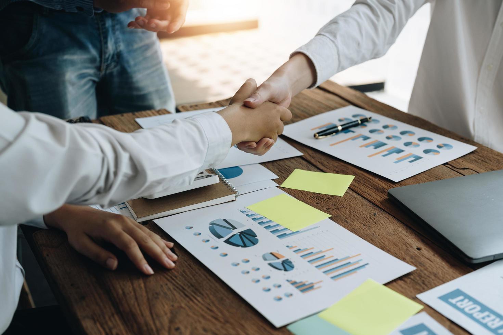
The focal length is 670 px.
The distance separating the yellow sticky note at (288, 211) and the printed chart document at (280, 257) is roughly 0.124 metres.
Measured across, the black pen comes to 0.011 metres.
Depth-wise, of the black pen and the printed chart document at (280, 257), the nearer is the printed chart document.
